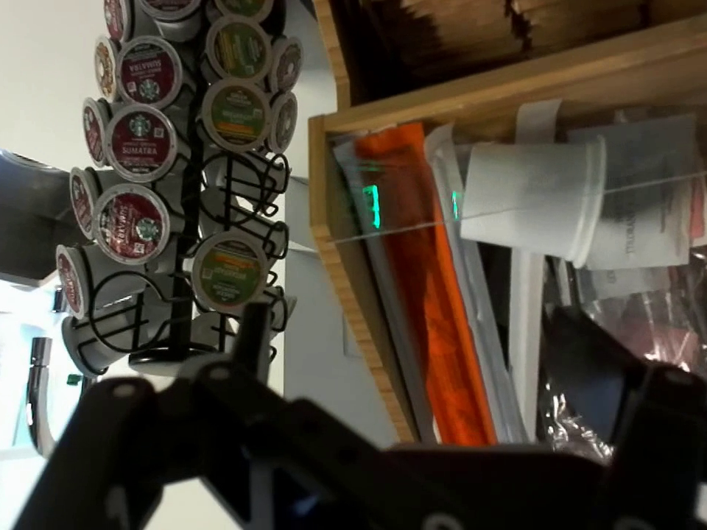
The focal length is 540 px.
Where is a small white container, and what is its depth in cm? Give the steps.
Location: (533, 197)
Endpoints: (523, 248), (543, 144)
Size in the image = sqrt((543 - 523)**2 + (248 - 144)**2) = 106 px
Real size ~ 3.8 cm
Depth = focal length * real size / size in the image = 540 * 3.8 / 106 = 19.4 cm
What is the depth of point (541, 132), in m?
0.21
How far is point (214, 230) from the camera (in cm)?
38.3
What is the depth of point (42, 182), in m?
1.22
